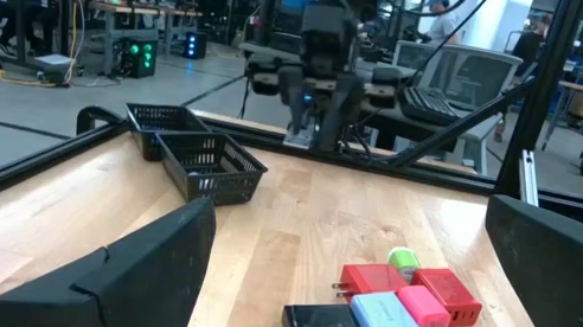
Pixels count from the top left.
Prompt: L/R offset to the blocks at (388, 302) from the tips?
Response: The off-center distance of the blocks at (388, 302) from the gripper centerline is 5.8 cm right.

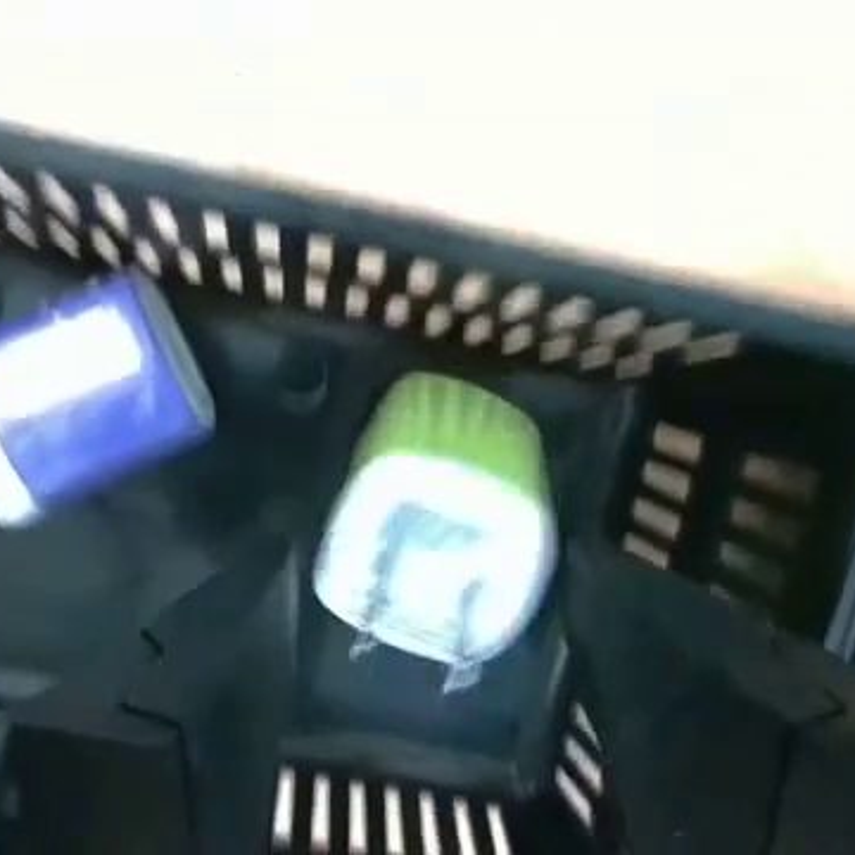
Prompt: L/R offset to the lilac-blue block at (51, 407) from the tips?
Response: The off-center distance of the lilac-blue block at (51, 407) from the gripper centerline is 5.7 cm left.

